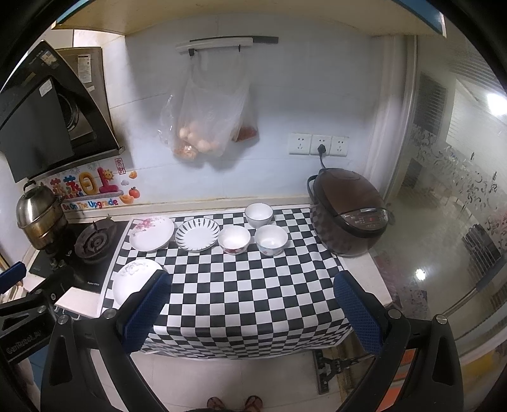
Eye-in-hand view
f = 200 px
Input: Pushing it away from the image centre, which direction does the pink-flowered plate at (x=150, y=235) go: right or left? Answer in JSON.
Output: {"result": "left"}
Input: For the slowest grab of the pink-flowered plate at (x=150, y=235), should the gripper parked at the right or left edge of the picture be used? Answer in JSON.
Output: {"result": "right"}
